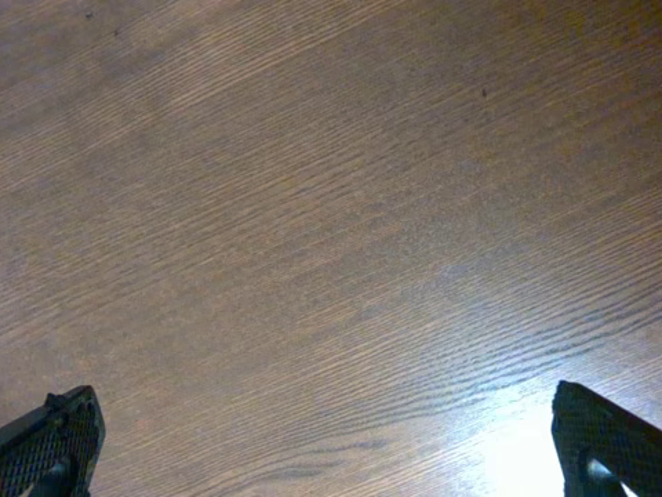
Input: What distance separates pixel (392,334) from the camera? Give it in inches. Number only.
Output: 12.3
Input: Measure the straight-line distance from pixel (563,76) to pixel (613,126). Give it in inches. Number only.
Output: 1.9
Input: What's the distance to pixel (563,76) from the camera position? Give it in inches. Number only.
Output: 12.3
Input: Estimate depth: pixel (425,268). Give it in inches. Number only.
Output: 12.3
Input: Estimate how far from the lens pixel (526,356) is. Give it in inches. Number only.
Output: 12.3
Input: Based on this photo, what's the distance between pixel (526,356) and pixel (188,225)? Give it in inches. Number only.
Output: 9.9
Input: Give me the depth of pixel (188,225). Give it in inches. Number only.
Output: 12.3
